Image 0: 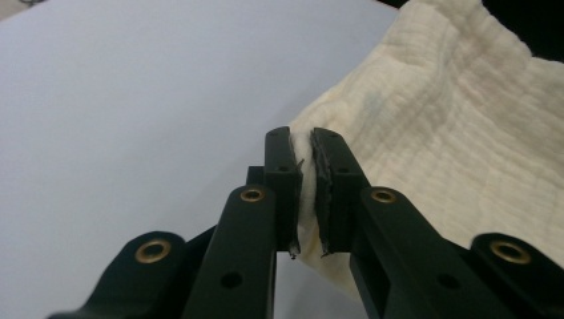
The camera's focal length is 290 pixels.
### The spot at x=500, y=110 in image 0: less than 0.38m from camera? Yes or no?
yes

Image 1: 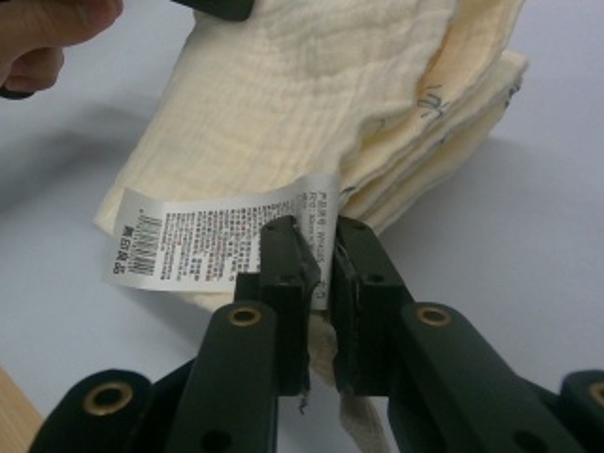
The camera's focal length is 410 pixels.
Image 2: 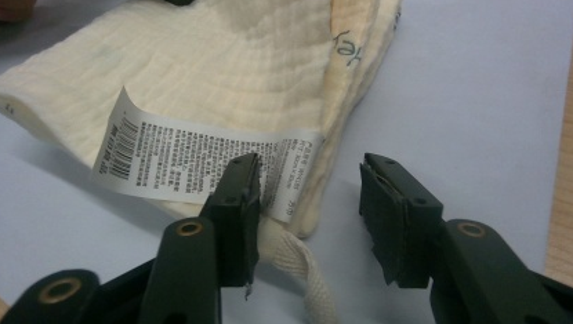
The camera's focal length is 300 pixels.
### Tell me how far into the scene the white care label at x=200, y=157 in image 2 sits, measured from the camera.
0.127m

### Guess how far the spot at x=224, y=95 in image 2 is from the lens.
0.146m

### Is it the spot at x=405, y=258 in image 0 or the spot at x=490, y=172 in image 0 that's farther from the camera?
the spot at x=490, y=172 in image 0

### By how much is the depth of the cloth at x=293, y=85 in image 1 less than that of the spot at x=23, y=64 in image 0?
0.060m

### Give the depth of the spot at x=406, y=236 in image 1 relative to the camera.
0.169m

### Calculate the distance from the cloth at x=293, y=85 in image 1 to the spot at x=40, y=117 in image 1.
0.227m

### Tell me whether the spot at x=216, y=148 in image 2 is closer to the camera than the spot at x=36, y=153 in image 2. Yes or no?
yes

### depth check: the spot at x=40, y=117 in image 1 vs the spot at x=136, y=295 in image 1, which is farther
the spot at x=40, y=117 in image 1

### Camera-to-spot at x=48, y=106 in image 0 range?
0.199m

